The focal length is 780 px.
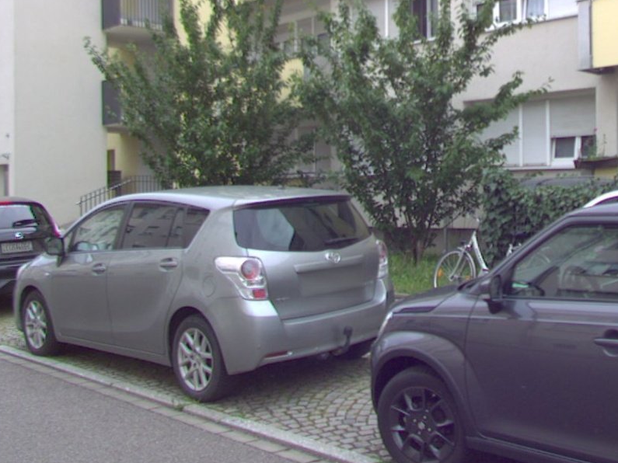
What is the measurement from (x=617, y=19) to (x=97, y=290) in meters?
9.14

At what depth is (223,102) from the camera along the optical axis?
59.9ft

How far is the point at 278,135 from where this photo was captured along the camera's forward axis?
56.4 feet

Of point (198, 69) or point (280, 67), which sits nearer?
point (198, 69)

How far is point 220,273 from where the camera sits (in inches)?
235

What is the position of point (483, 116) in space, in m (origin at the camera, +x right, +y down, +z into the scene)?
(2.93, -1.86, 12.66)

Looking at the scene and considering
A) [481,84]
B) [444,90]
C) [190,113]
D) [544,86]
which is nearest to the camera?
[444,90]

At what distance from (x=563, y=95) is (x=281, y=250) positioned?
9.82 m

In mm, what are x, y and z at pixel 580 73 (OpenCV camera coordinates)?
(4891, -2774, 13344)

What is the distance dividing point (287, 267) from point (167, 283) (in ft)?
3.34

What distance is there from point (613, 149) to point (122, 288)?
929 centimetres

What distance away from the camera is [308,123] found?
2012cm

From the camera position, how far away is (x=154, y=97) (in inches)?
618

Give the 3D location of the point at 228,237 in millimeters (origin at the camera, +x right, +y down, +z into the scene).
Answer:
(-574, 37, 5956)

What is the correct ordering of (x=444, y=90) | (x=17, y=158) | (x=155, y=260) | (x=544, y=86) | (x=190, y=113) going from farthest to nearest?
(x=17, y=158) → (x=190, y=113) → (x=544, y=86) → (x=444, y=90) → (x=155, y=260)

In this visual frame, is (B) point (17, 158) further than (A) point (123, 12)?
No

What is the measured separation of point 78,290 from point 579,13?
999cm

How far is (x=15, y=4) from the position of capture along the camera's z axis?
22.3 metres

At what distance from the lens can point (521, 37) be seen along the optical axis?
14261 millimetres

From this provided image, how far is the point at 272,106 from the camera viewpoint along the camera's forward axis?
16.6 m

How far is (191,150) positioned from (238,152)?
9.38 feet

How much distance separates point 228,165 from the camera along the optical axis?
51.9ft
